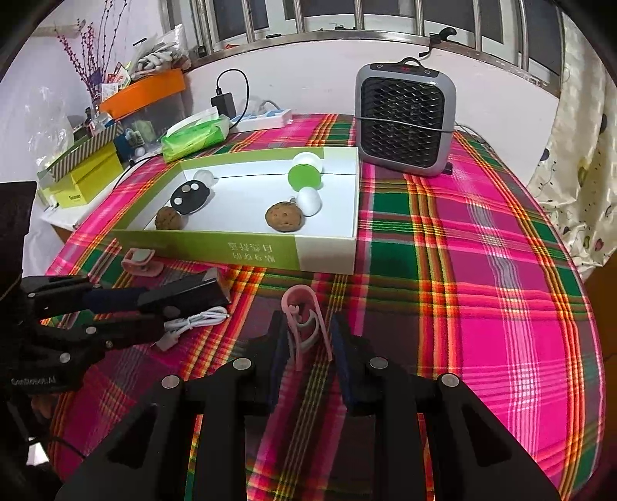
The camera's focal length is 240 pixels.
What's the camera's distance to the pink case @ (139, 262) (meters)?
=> 0.167 meters
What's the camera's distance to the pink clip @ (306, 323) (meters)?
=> 0.125 meters
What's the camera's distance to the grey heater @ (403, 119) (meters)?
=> 0.209 meters
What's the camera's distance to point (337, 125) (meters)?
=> 0.415 meters
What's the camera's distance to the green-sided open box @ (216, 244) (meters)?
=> 0.165 meters
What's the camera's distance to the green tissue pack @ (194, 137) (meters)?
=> 0.380 meters
